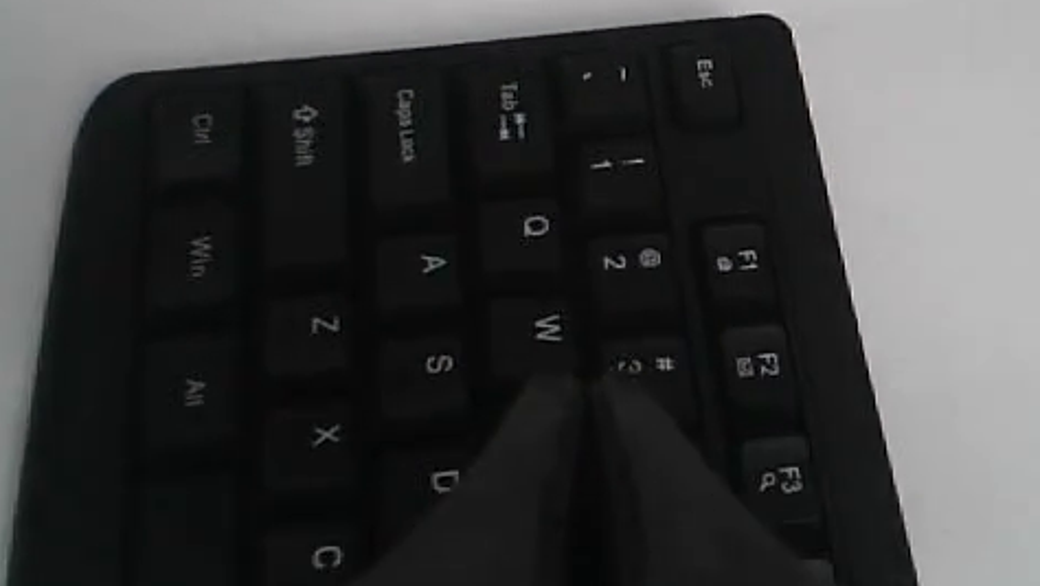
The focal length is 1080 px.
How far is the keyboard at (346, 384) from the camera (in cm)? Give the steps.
Real size ≈ 14.2 cm
Edge pixels: (29, 436), (850, 302)
Size in the image = sqrt((850 - 29)^2 + (436 - 302)^2) = 832 px
Depth = focal length * real size / size in the image = 1080 * 14.2 / 832 = 18.4 cm
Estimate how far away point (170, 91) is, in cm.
20.8
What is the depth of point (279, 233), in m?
0.192
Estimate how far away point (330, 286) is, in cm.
18.9
